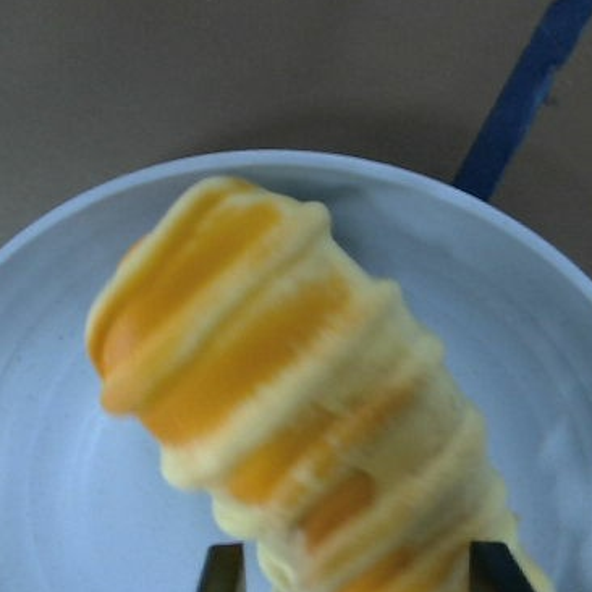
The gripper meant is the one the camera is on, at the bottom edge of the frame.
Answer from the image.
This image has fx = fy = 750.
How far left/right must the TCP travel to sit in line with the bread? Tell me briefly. Looks like 1.3 centimeters left.
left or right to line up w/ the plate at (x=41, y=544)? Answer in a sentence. The answer is left.
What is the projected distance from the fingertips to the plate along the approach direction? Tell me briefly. The plate: 4.4 centimeters.
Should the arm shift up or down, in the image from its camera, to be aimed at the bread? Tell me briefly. Up, in its own frame.
